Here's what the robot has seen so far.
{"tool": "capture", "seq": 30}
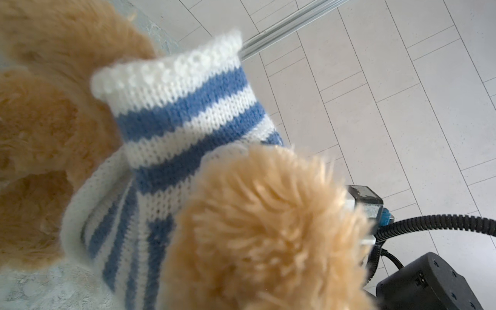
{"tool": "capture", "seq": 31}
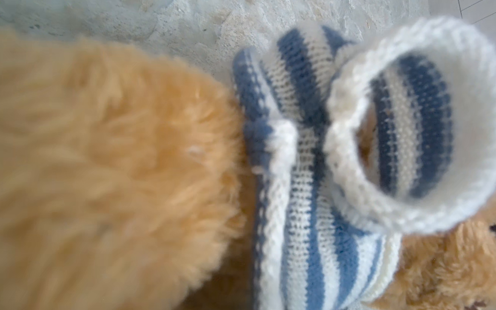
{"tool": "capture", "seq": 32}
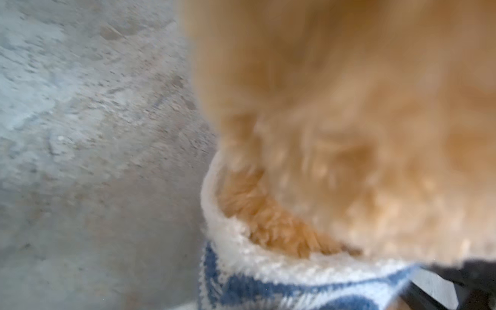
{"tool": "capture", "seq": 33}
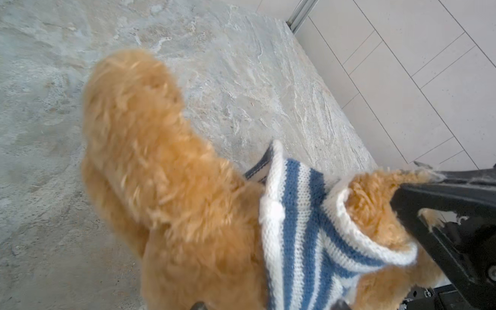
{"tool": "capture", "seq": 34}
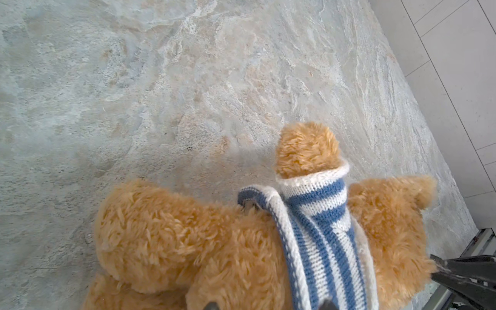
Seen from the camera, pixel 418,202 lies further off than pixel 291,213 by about four centimetres.
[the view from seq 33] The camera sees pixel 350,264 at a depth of twelve centimetres.
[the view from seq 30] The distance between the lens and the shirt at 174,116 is eight centimetres.
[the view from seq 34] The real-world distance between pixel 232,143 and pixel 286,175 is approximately seventeen centimetres.
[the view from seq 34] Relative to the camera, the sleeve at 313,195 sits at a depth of fifteen centimetres.
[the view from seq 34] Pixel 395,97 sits fifty-six centimetres from the camera.
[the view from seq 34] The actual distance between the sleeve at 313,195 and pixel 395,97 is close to fifty-two centimetres.
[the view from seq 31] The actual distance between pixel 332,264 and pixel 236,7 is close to twenty centimetres.
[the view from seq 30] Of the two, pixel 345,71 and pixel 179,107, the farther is pixel 345,71.
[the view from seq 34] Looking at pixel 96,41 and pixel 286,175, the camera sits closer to pixel 286,175.
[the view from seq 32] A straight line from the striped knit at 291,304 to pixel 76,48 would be thirteen centimetres long.
